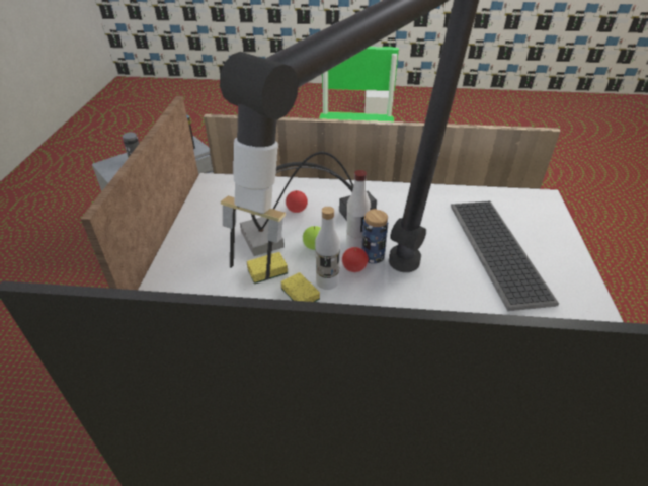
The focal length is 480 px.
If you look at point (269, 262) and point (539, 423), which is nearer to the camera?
point (269, 262)

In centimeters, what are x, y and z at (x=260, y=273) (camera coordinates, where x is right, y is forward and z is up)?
(-16.2, 121.8, -7.9)

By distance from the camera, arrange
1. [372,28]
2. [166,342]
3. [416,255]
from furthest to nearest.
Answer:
[416,255] > [166,342] > [372,28]

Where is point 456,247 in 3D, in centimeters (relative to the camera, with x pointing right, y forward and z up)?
(37.1, 134.0, -1.3)

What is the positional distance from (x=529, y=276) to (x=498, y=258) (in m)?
0.091

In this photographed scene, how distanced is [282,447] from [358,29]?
0.810 m

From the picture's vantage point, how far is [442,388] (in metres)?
0.811

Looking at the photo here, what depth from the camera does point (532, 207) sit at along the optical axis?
58.46 inches

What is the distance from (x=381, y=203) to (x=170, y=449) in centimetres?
89.9

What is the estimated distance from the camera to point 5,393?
1948 mm

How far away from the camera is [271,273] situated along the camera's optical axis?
1234 mm

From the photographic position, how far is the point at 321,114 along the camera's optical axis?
9.338ft

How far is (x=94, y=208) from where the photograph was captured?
3.383 feet

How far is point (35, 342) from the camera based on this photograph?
83.3 cm

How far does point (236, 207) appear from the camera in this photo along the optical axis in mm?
670

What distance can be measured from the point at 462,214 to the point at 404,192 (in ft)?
0.677

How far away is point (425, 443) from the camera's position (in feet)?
3.080

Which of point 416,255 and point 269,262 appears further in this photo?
point 416,255

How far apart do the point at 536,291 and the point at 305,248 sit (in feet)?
1.998

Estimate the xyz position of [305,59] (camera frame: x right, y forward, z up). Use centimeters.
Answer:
(-2.4, 60.2, 23.2)

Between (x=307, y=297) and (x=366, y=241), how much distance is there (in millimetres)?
219

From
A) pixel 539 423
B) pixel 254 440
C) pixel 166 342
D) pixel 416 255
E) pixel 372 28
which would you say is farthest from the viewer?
pixel 416 255
